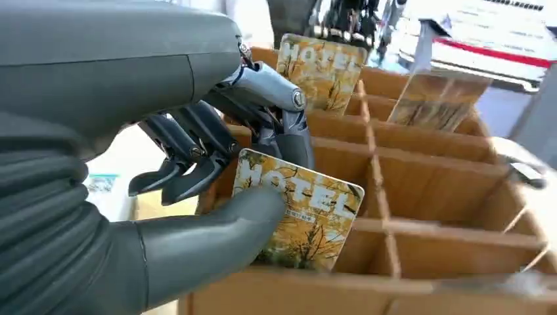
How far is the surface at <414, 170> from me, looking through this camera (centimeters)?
Approximately 19.4 centimeters

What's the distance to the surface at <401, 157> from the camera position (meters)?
Approximately 0.192 meters

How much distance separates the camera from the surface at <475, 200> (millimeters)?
Approximately 201 millimeters

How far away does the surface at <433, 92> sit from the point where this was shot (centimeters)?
Approximately 19.1 centimeters

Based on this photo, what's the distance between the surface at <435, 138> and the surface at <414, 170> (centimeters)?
Approximately 3.4 centimeters

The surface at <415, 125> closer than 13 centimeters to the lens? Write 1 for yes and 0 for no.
0

